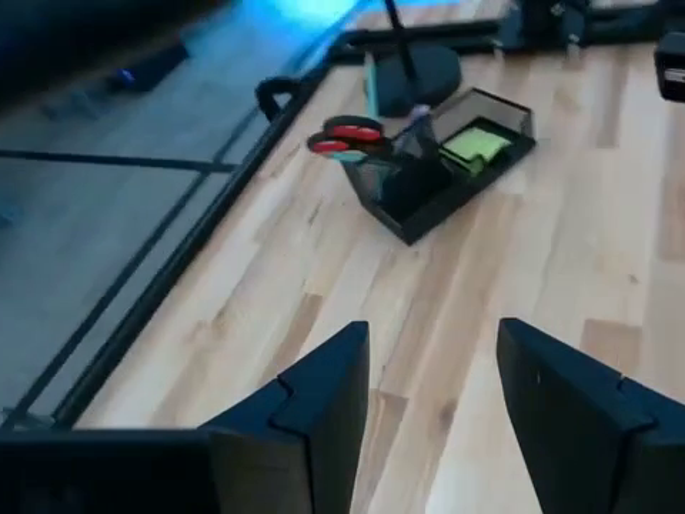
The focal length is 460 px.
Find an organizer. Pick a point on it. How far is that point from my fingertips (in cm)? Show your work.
Where the fingertips would meet: at (437, 343), depth ≈ 11.0 cm
Organizer: at (417, 184), depth ≈ 55.9 cm
Forward = object depth - fingertip depth = 55.9 - 11.0 = 44.9 cm
Right of the fingertips ≈ 1.7 cm
Down from the fingertips ≈ -11.2 cm
Distance = sqrt(forward^2 + right^2 + down^2) = sqrt(44.9^2 + 1.7^2 + (-11.2)^2) = 46.3 cm
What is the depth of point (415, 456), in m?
0.386
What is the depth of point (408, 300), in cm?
48.5
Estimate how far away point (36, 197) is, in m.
2.715
